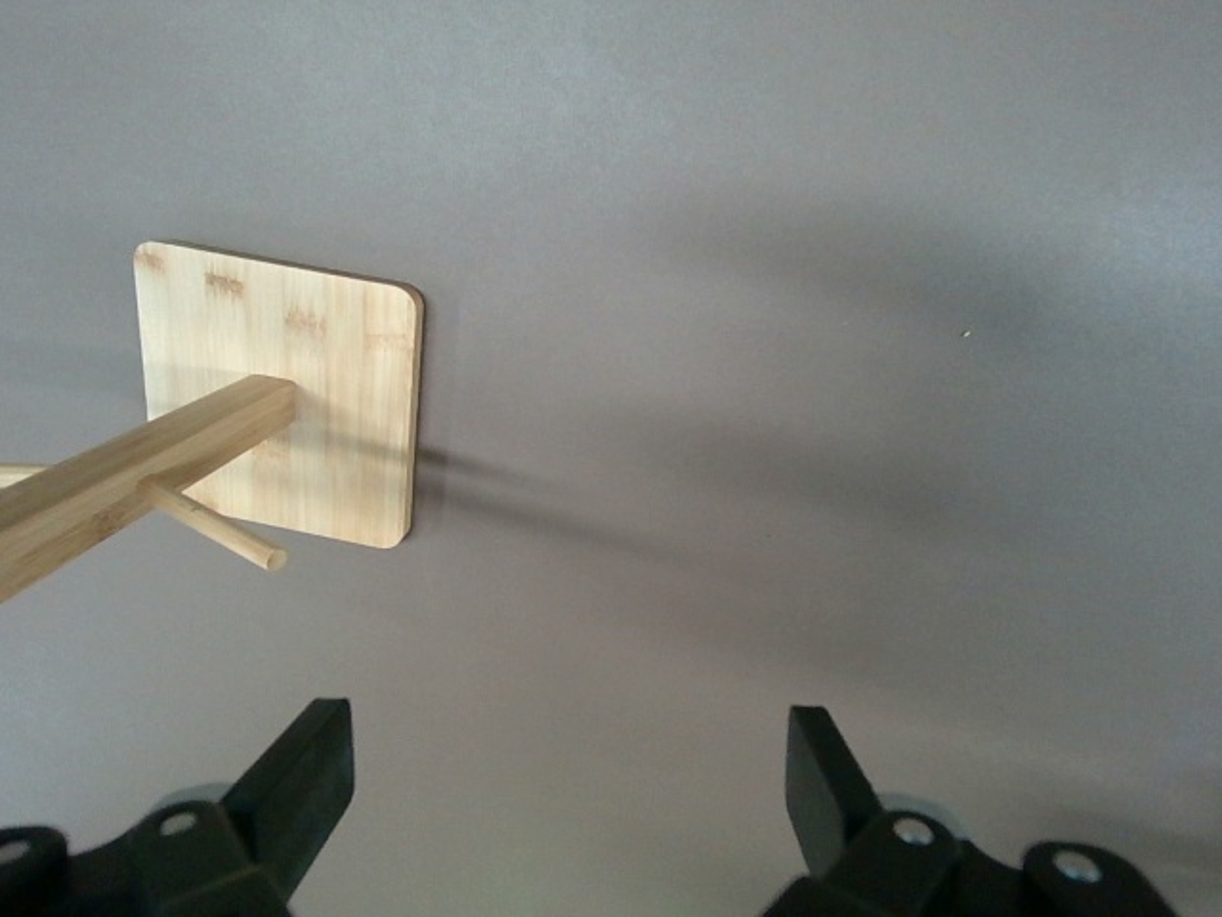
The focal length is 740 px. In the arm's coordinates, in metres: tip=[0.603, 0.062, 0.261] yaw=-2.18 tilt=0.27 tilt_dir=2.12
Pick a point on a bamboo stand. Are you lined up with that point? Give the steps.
Bamboo stand: pixel (337, 373)
Going straight down, the gripper lands at: (649, 423)
Offset right in the picture ≈ -0.172 m
Offset up in the picture ≈ 0.029 m
Picture right, in the arm's axes = (cos(yaw), sin(yaw)) = (cos(-2.18), sin(-2.18)) = (-0.572, -0.820)
Picture up, in the arm's axes = (-sin(yaw), cos(yaw)) = (0.820, -0.572)
Move = offset right · picture right + offset up · picture up = -0.172 · (-0.572, -0.820) + 0.029 · (0.820, -0.572) = (0.122, 0.124) m
New position = tip + move = (0.603, 0.062) + (0.122, 0.124) = (0.725, 0.186) m
Length of the move = √(0.122² + 0.124²) = 0.174 m
Lined up (within 0.02 m)? 0.174 ≥ 0.02, so no
